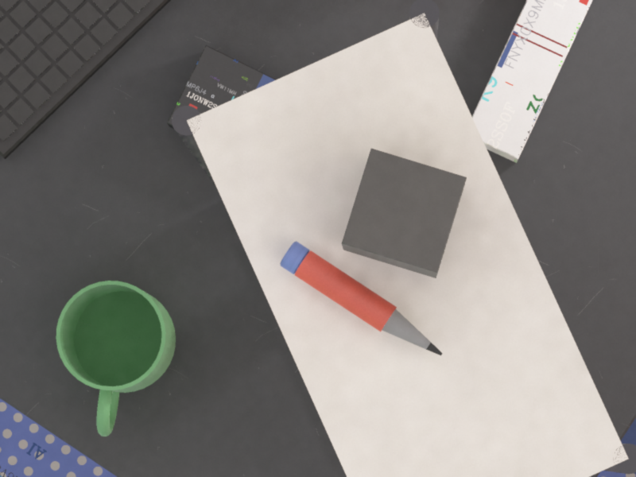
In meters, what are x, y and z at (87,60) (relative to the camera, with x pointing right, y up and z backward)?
(-0.190, 0.146, -2.373)

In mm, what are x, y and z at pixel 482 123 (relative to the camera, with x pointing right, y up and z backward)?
(133, 93, -2341)

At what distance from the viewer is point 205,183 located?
237.8cm

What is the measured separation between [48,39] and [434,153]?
690mm

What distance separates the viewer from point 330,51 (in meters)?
2.38

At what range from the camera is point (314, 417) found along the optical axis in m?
2.36

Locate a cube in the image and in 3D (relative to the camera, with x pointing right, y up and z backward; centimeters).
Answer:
(403, 213), at (5.0, 1.5, -169.7)

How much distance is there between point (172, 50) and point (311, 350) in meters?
0.68

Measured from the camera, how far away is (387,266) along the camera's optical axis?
1.75 meters

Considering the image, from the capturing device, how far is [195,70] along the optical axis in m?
2.35

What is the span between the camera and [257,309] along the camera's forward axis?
237.0 centimetres

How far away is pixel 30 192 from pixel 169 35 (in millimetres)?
174

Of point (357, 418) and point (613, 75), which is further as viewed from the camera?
point (613, 75)

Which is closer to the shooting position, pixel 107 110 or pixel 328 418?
pixel 328 418

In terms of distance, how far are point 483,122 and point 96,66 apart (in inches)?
12.69

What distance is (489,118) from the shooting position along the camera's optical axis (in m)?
2.34

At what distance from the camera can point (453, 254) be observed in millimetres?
1754
